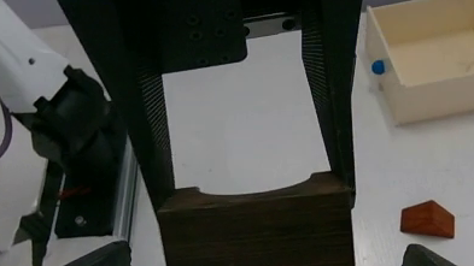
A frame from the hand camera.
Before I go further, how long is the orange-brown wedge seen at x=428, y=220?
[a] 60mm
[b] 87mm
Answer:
a
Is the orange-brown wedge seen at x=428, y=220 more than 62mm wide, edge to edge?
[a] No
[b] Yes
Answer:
a
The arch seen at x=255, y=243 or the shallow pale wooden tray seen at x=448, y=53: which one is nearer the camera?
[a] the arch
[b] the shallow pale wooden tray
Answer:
a
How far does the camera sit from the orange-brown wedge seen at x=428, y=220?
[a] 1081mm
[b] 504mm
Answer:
b
